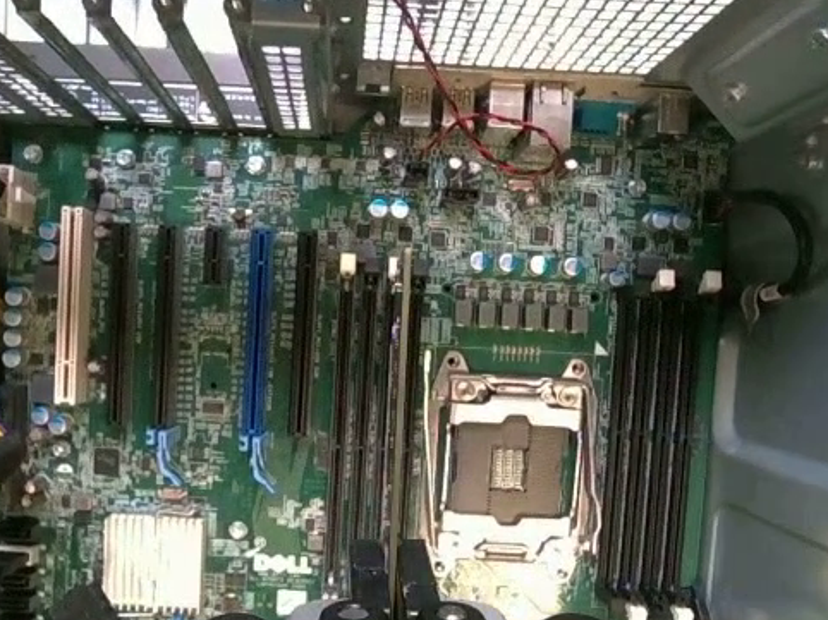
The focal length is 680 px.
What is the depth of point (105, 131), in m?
0.301
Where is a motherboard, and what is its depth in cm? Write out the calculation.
Location: (287, 351)
Edges: (5, 370), (711, 376)
Apparent size = sqrt((711 - 5)**2 + (376 - 370)**2) = 706 px
True size ~ 31.7 cm
Depth = focal length * true size / apparent size = 680 * 31.7 / 706 = 30.5 cm
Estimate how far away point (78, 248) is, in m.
0.287
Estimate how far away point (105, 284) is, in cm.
30.2
